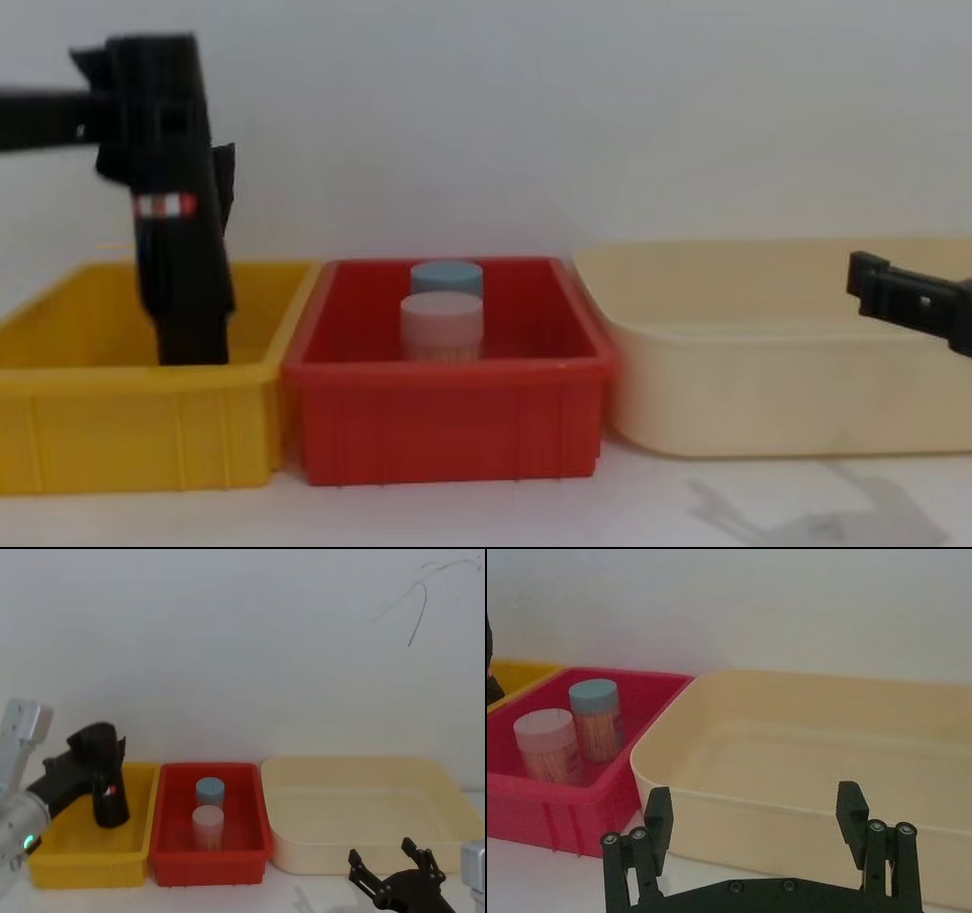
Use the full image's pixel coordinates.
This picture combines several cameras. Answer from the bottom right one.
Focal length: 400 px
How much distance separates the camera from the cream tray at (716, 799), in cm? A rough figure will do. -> 28
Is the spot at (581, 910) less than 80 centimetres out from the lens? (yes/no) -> yes
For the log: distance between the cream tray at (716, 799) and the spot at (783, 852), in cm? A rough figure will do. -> 7
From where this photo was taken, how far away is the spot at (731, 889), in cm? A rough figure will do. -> 11
